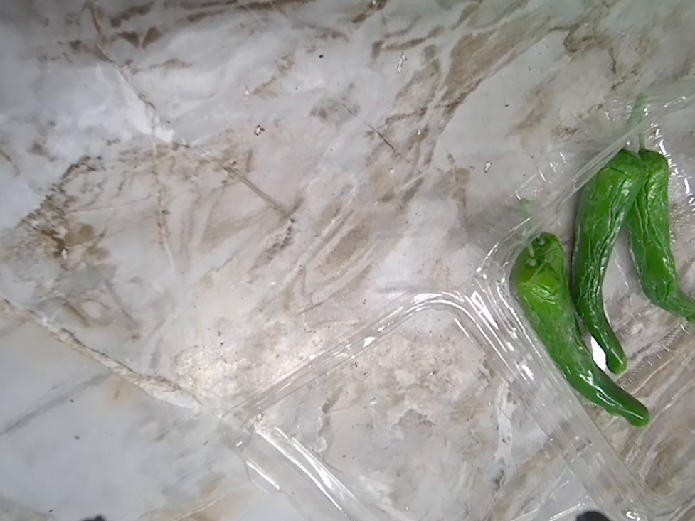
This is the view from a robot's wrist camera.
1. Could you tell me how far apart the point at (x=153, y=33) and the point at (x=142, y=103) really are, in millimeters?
The distance of the point at (x=153, y=33) from the point at (x=142, y=103) is about 24 millimeters.
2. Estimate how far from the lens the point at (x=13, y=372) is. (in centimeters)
The distance from the camera to the point at (x=13, y=372) is 20.0 centimeters.
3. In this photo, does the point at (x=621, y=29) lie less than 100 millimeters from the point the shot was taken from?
no
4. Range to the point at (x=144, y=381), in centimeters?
The estimated depth of the point at (x=144, y=381) from the camera is 21.3 centimeters.
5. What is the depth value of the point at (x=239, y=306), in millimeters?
Along the camera's viewing axis, the point at (x=239, y=306) is 212 millimeters out.
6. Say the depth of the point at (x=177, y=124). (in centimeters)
Measured from the camera, the point at (x=177, y=124) is 18.7 centimeters away.
